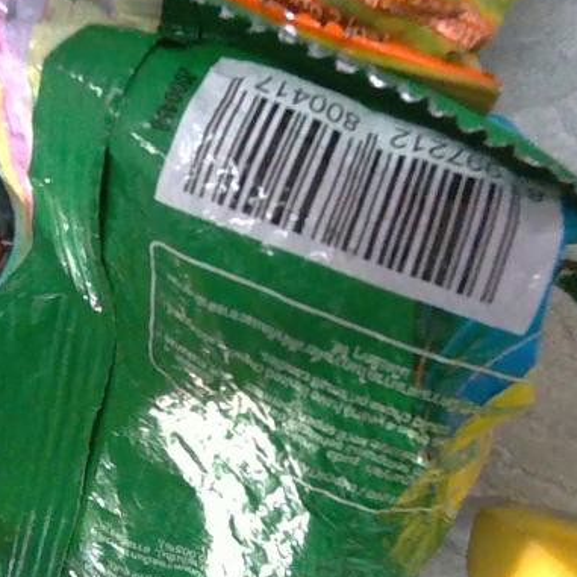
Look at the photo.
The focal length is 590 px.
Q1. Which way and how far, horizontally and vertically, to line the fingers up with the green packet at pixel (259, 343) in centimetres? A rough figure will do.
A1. 0 cm to the right and 4 cm up to line up with the green packet at pixel (259, 343).

